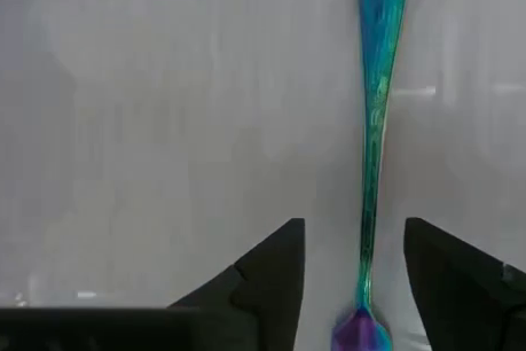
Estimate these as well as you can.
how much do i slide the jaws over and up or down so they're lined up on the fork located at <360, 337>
0.6 cm right and 5.8 cm down
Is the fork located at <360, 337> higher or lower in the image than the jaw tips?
lower
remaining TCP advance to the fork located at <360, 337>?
1.7 cm
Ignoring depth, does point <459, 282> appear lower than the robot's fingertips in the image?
yes
